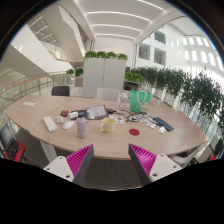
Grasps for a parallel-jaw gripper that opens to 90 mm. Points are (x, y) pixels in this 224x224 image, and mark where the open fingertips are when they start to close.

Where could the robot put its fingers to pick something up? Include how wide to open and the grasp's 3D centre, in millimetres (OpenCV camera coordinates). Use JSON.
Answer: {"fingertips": [[74, 123], [87, 123]], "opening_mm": 85, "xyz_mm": [-193, 74, 507]}

